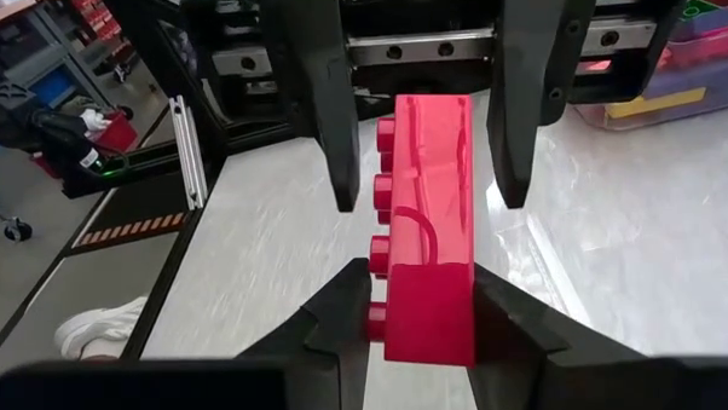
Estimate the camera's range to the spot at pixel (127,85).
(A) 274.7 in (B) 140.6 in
B
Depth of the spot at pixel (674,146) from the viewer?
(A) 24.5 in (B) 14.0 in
B
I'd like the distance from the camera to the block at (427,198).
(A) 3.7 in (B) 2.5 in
A
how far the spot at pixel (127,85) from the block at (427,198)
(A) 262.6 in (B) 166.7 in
B
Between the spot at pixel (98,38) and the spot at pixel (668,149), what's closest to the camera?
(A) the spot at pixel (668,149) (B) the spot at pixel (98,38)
A
